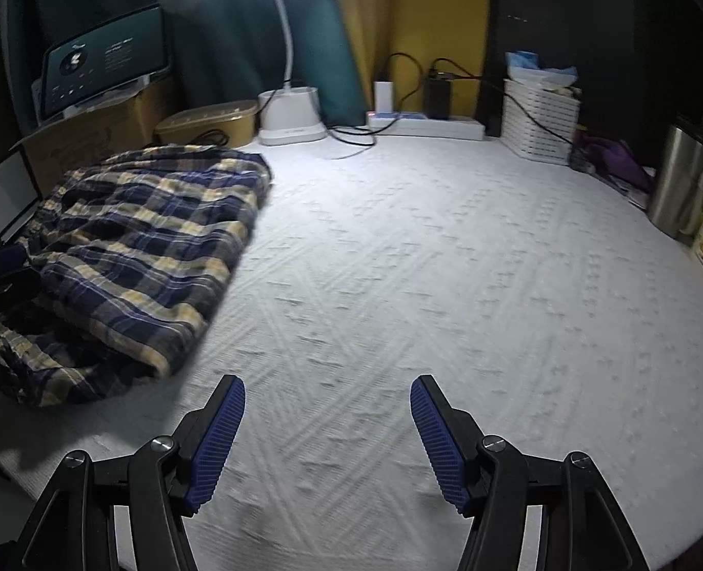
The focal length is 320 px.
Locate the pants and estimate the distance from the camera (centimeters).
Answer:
(141, 252), 20.6 centimeters

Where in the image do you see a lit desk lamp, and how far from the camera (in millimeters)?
[293,114], 439 millimeters

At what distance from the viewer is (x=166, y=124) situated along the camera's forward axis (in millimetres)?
398

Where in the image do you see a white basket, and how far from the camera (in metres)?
(541,119), 0.341 metres

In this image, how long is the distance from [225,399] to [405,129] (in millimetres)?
463

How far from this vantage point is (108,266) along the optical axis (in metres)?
0.180

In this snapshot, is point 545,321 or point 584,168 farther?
point 584,168

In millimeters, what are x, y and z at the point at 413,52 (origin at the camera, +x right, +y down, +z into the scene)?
(104, -367, 393)

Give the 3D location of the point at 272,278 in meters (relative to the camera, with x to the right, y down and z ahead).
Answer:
(-0.056, -0.005, 0.222)

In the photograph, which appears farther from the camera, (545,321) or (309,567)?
(545,321)

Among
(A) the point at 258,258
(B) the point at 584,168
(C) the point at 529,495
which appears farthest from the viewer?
(B) the point at 584,168

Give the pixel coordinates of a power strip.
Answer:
(426, 124)

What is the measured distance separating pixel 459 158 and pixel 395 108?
6.39 inches

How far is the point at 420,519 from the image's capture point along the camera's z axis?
11.0 centimetres

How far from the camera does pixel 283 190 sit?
1.042ft

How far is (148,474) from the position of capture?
55mm

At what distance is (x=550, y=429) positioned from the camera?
136mm

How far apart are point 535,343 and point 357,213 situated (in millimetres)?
184

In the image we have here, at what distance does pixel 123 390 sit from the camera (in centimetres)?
15.0

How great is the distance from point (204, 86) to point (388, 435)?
23.57 inches

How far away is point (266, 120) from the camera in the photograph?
44.3cm
